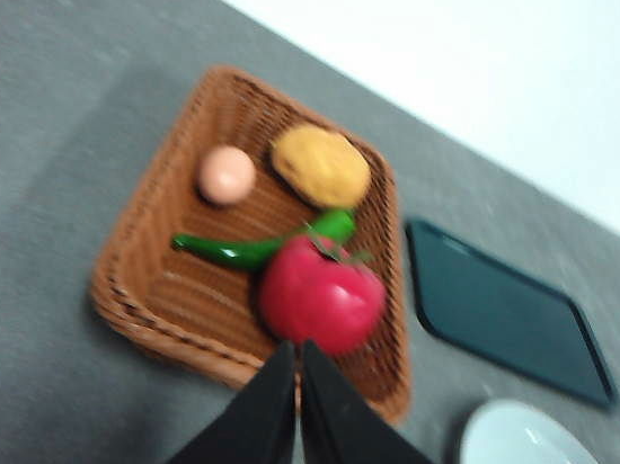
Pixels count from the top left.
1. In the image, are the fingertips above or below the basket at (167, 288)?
below
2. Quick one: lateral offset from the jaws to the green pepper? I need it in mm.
left by 30
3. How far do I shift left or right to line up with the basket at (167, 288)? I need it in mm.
left by 86
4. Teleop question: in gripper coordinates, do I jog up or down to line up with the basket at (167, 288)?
down
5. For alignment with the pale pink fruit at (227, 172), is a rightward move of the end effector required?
no
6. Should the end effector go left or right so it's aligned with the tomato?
right
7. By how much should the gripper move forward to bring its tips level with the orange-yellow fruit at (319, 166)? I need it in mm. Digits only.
311
